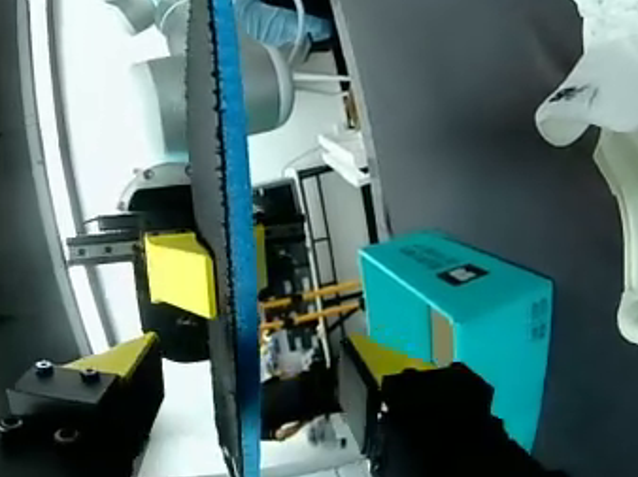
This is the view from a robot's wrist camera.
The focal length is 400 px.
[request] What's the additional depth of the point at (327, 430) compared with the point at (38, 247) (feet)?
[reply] 2.0 ft
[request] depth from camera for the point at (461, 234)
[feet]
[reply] 2.0 ft
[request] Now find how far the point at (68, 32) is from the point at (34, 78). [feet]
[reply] 1.8 ft
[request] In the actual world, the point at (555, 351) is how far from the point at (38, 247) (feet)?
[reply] 10.8 ft
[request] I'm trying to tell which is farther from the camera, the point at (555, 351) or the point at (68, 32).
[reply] the point at (68, 32)
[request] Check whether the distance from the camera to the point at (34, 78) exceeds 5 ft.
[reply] yes
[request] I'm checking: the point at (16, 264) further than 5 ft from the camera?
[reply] yes
